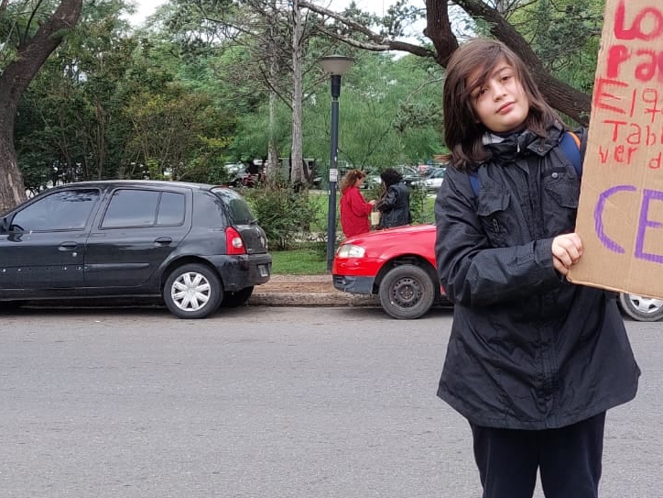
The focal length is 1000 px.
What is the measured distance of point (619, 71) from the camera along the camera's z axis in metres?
2.57

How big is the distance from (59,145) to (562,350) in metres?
19.3

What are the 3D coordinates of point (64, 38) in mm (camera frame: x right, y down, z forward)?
(-4246, -3422, 16660)

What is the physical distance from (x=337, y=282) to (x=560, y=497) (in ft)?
27.9

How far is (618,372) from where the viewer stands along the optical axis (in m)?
2.57

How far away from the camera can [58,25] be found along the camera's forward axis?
1633 centimetres

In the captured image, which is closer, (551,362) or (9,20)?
(551,362)

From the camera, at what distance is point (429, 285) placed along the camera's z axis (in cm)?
1081

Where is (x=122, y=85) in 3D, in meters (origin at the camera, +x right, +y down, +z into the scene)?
(-4.08, -3.25, 20.35)

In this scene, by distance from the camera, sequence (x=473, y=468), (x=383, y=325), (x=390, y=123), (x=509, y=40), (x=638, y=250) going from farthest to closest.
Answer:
(x=390, y=123) → (x=509, y=40) → (x=383, y=325) → (x=473, y=468) → (x=638, y=250)

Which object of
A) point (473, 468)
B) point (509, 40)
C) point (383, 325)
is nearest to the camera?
point (473, 468)

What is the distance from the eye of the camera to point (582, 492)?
104 inches

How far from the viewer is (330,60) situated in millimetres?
14699

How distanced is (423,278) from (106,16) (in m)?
11.0

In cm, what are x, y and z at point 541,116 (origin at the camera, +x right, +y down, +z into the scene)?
(57, -36, 265)

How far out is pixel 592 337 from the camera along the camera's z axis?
258 cm

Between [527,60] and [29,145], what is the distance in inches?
438

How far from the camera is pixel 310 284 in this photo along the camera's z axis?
1362cm

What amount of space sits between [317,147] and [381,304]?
85.3 feet

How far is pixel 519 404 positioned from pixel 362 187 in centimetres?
1486

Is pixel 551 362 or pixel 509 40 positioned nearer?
pixel 551 362

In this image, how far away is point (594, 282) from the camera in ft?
7.94

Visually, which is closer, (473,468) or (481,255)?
(481,255)
